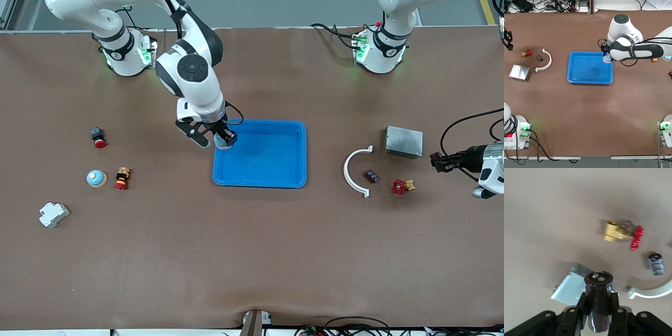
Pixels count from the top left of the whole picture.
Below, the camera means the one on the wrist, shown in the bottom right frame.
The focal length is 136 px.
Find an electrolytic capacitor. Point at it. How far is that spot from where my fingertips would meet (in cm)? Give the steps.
Where the fingertips would meet: pixel (599, 304), depth ≈ 16.4 cm
Electrolytic capacitor: pixel (599, 301), depth ≈ 13.1 cm
Forward = object depth − fingertip depth = 13.1 − 16.4 = -3.3 cm
Right of the fingertips ≈ 0.2 cm
Down from the fingertips ≈ -1.6 cm
Distance = √(forward² + right² + down²) = √((-3.3)² + 0.2² + (-1.6)²) = 3.7 cm
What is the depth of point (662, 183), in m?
0.246
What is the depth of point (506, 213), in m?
0.248
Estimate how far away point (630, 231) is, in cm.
28.9
